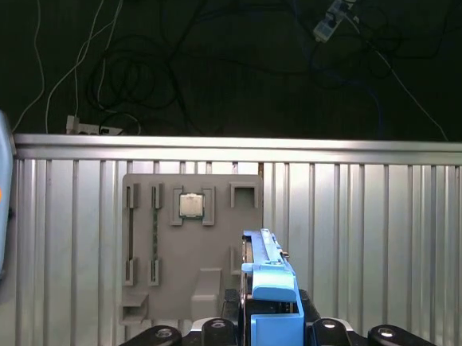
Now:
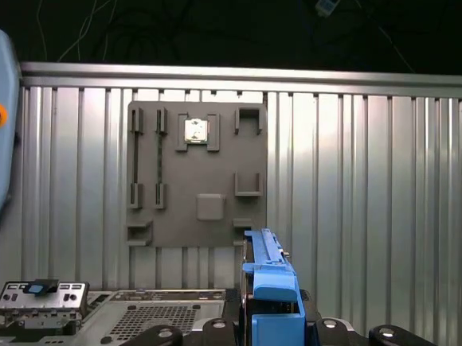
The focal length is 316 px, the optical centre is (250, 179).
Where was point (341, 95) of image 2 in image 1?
[337, 164]
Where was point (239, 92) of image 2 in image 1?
[234, 163]
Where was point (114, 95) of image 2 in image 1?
[109, 167]
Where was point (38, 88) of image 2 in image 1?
[32, 161]
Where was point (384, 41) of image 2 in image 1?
[382, 66]
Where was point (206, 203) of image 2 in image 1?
[200, 306]
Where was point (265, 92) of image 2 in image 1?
[261, 163]
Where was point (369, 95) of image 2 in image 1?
[366, 164]
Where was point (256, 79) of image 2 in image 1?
[252, 149]
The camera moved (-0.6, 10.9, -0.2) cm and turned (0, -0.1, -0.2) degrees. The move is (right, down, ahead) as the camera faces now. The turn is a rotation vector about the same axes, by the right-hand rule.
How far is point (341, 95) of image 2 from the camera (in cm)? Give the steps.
Match in image 1: (337, 164)
Lens distortion: small
With the camera's turn undone = (337, 164) rotated by (0, 0.1, 0.2) degrees = (338, 164)
Shift in y = 164 − 95 = 69 px
Pixels from centre = 164 − 179 = -15 px
Depth = (focal length × move down − pixels from centre × move ahead) ÷ shift = (316 × 10.9 − (-15) × (-0.2)) ÷ 69 = (3444.4 − 3) ÷ 69 = 3441.4 ÷ 69 = 49.9 cm
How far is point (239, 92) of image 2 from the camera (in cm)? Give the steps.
Match in image 1: (234, 163)
Lens distortion: small
With the camera's turn undone = (234, 163) rotated by (0, 0.1, 0.2) degrees = (235, 163)
Shift in y = 163 − 92 = 71 px
Pixels from centre = 163 − 179 = -16 px
Depth = (focal length × move down − pixels from centre × move ahead) ÷ shift = (316 × 10.9 − (-16) × (-0.2)) ÷ 71 = (3444.4 − 3.2) ÷ 71 = 3441.2 ÷ 71 = 48.5 cm
